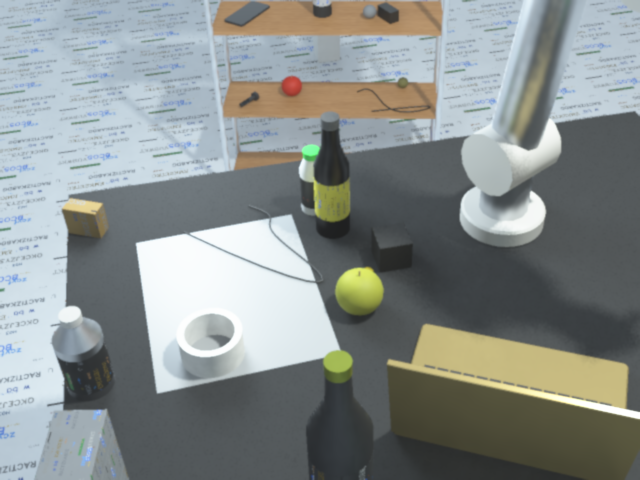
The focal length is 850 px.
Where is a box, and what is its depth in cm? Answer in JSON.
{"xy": [85, 218], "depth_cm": 147.9}
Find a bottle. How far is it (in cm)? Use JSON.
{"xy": [339, 427], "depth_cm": 91.7}
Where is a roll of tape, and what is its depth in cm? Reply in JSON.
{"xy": [208, 327], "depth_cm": 130.9}
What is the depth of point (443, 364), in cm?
124.7
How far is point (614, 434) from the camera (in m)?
0.99
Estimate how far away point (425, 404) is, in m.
1.07
